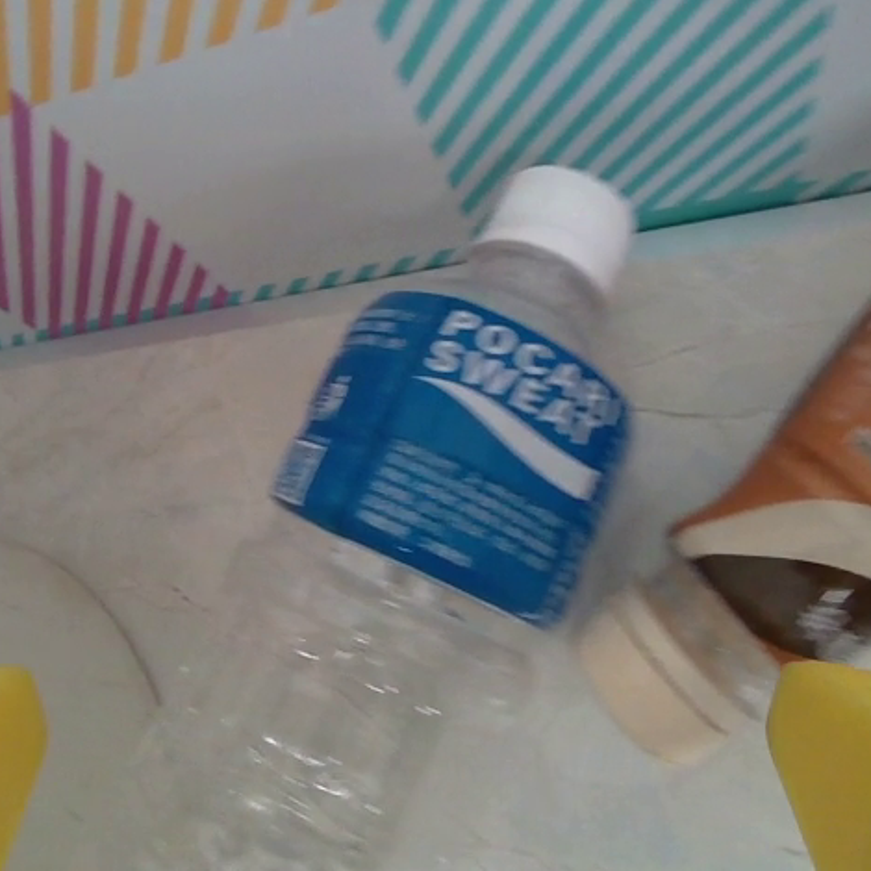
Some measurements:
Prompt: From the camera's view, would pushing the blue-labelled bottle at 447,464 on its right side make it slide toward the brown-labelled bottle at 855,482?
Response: No.

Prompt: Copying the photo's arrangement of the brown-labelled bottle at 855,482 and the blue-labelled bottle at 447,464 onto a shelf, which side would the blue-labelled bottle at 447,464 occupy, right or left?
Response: Left.

